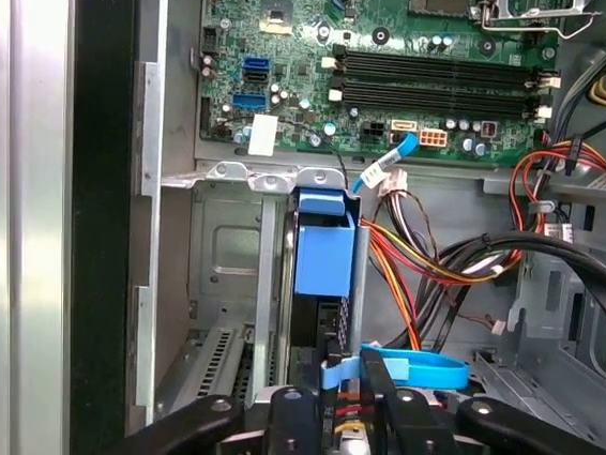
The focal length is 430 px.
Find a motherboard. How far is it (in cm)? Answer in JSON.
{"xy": [354, 42], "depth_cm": 28.9}
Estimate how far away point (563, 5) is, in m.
0.284
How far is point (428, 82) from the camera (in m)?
0.291
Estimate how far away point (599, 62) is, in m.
0.288
